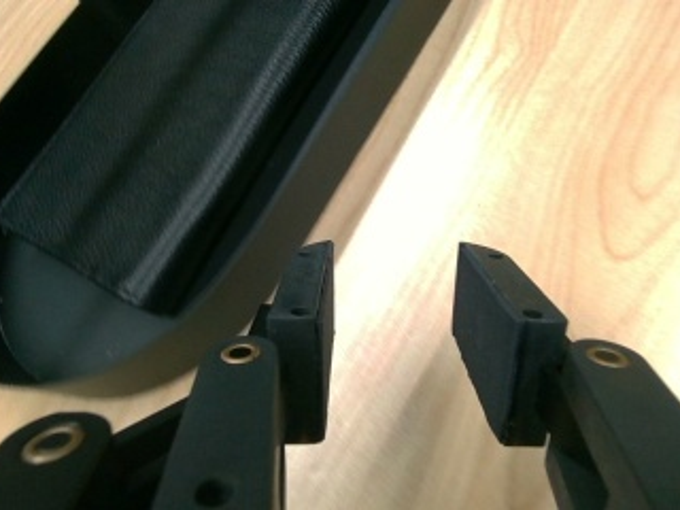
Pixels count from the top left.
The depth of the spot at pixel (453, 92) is 17.3 cm.
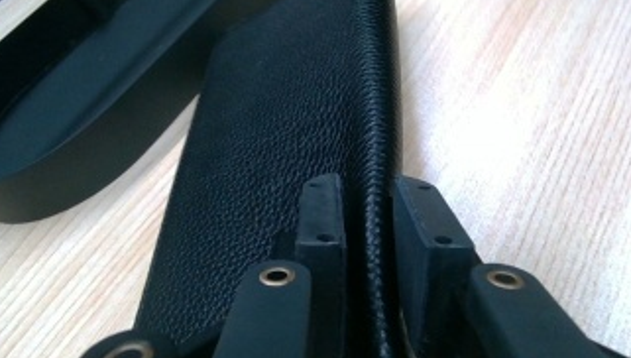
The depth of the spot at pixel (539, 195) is 13.3 cm.
